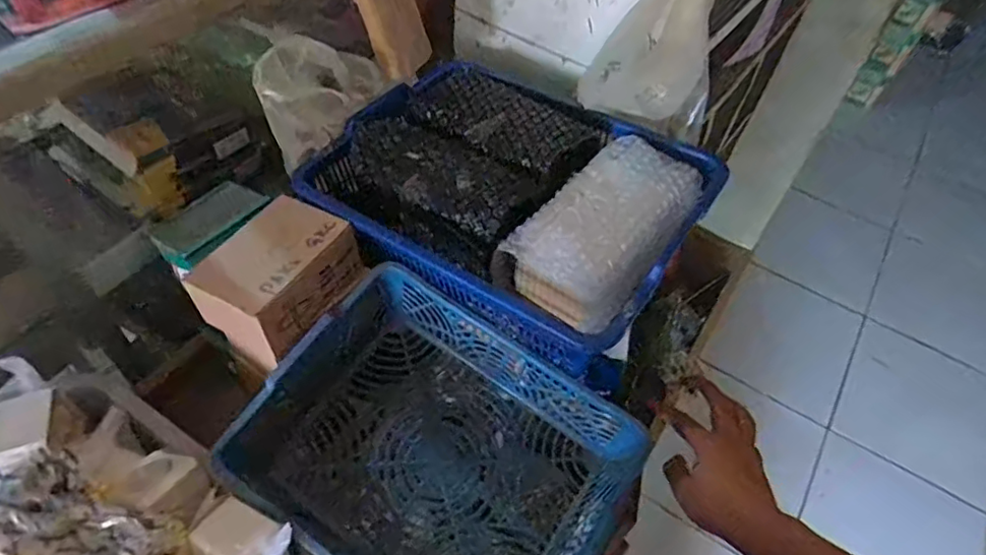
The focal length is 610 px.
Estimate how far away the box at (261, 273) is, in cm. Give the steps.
Endpoints: (345, 220), (228, 341)
Physical span ~ 14.4 cm
Apparent span = sqrt((345 - 228)**2 + (341 - 220)**2) = 168 px
Distance from the camera = focal length * physical span / apparent span = 610 * 14.4 / 168 = 52.3 cm
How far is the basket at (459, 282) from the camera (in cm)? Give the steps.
Endpoints: (354, 114), (660, 280)
Physical span ~ 33.8 cm
Apparent span = sqrt((660 - 354)**2 + (280 - 114)**2) = 348 px
Distance from the camera = focal length * physical span / apparent span = 610 * 33.8 / 348 = 59.2 cm
